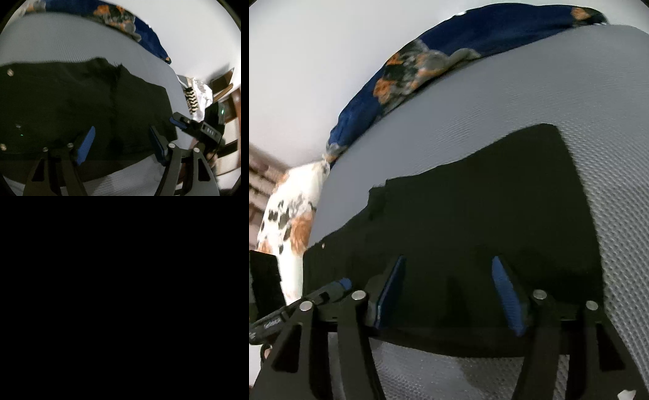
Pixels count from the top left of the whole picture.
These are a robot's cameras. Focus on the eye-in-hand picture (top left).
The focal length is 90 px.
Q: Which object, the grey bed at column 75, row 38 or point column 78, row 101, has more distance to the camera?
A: The more distant is the grey bed at column 75, row 38.
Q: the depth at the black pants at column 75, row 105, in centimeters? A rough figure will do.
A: Its depth is about 14 centimeters.
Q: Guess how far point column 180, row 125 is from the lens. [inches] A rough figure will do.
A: It's 8 inches away.
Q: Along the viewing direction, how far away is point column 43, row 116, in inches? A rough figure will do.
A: 4 inches or so.
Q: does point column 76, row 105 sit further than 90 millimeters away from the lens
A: Yes.
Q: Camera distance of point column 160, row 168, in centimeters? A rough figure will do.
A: Somewhere near 20 centimeters.
